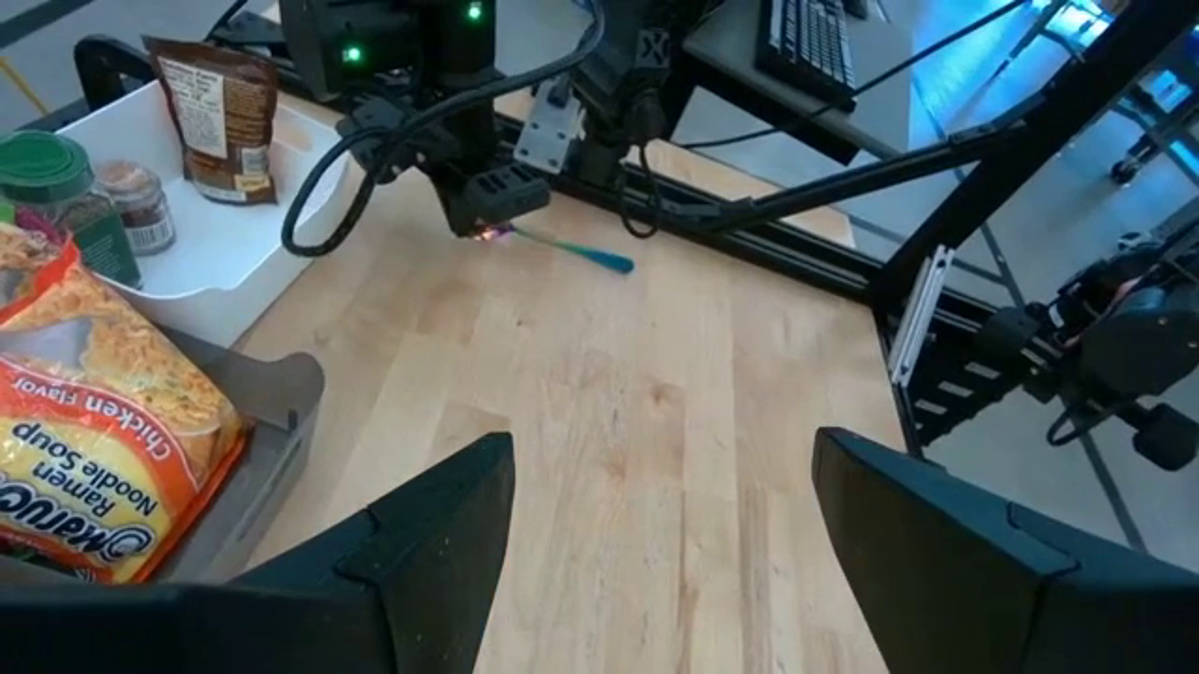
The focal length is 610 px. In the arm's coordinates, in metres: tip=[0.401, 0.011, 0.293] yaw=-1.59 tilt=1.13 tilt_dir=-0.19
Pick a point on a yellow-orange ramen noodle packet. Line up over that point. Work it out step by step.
Yellow-orange ramen noodle packet: pixel (94, 440)
Going straight down, the gripper lands: below the image
Gap right in the image ≈ -0.184 m
Gap up in the image ≈ 0.098 m
Image right, in the arm's axes = (cos(yaw), sin(yaw)) = (cos(-1.59), sin(-1.59)) = (-0.019, -1.000)
Image up, in the arm's axes = (-sin(yaw), cos(yaw)) = (1.000, -0.019)
Move = gap right * image right + gap up * image up = -0.184 * (-0.019, -1.000) + 0.098 * (1.000, -0.019) = (0.101, 0.182) m
Target = tip + move = (0.401, 0.011) + (0.101, 0.182) = (0.502, 0.193) m
Distance to move = sqrt(0.101^2 + 0.182^2) = 0.208 m
Lined up to begin with (within 0.02 m)? 0.208 >= 0.02, so no
